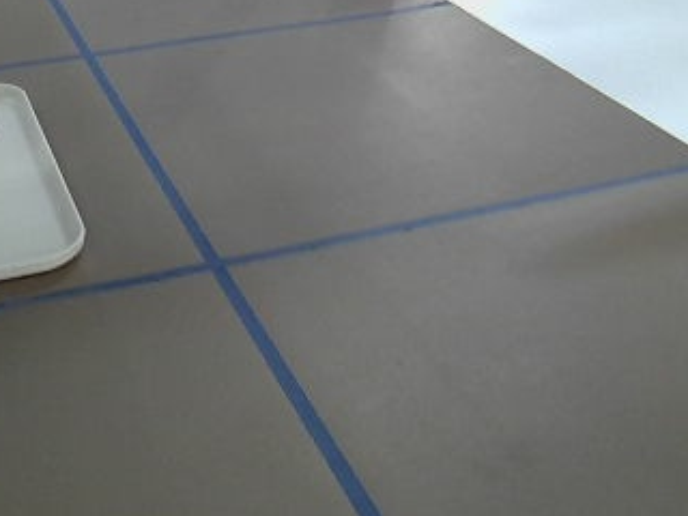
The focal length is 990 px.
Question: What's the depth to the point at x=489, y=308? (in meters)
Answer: approximately 0.655 m

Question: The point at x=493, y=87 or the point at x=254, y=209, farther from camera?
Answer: the point at x=493, y=87

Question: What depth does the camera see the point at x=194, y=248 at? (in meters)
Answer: approximately 0.708 m

